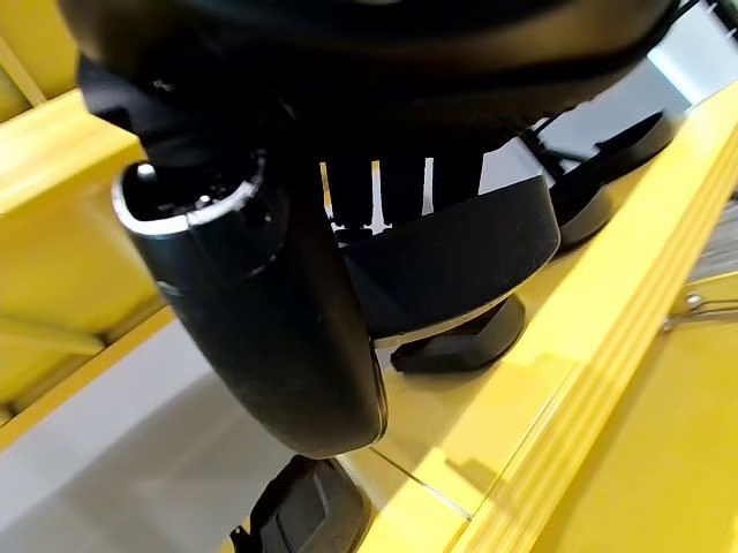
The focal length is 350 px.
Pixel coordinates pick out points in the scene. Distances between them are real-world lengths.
The straight-line distance between pixel 107,341 and pixel 618,182 is 76.4 cm.
The depth of pixel 23,402 is 44.1 cm.
In this photo, of pixel 618,182 and pixel 399,322, the one closer to the camera is pixel 399,322.
Measured in 3D, the distance from pixel 23,402 to pixel 399,322 is 59.3 cm.
From where the picture was taken, pixel 276,320 is about 6.0 cm away.
Between pixel 262,377 and pixel 107,341, the one closer to the camera is pixel 262,377.
